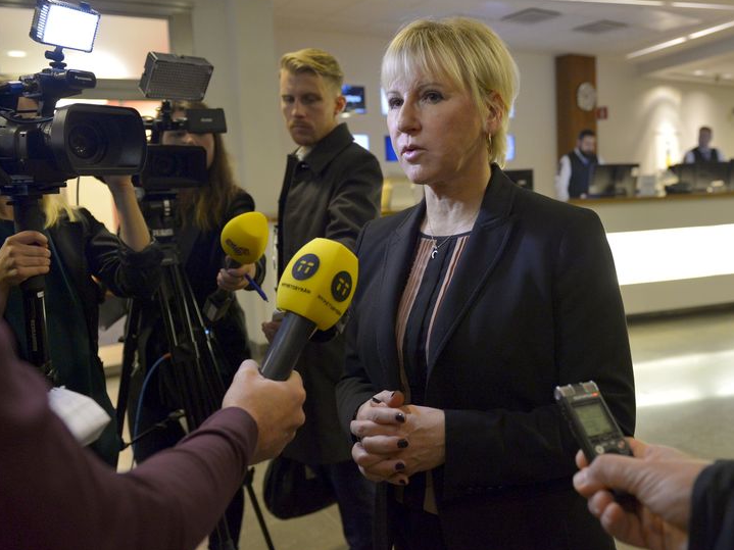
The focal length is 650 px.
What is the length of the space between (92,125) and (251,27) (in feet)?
14.8

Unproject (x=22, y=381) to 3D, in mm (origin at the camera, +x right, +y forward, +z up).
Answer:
(-271, 510, -84)

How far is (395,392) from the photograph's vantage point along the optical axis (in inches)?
40.6

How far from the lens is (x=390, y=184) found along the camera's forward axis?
5225 millimetres

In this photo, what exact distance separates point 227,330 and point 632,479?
1.46 meters

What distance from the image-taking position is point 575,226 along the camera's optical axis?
1.06 meters

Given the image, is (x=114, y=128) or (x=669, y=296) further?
(x=669, y=296)

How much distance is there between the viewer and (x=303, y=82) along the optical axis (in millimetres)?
1973

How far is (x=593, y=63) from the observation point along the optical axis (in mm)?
9373

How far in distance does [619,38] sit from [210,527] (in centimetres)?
894

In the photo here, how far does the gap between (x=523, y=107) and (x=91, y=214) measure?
321 inches

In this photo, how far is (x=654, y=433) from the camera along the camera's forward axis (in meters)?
3.28

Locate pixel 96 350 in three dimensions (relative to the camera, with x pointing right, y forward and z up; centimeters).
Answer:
(-66, 158, -18)

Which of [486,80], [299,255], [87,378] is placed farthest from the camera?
[87,378]

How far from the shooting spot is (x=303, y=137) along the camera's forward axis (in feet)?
6.46

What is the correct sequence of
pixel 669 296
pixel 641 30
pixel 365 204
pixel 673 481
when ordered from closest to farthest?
1. pixel 673 481
2. pixel 365 204
3. pixel 669 296
4. pixel 641 30

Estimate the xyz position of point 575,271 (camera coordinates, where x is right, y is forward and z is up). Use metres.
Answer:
(0.32, 1.03, 0.00)

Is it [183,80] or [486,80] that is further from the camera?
[183,80]

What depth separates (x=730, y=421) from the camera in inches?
134

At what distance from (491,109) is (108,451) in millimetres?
1094

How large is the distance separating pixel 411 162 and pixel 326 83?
95 centimetres

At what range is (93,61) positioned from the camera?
507cm

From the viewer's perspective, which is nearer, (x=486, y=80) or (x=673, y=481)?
(x=673, y=481)
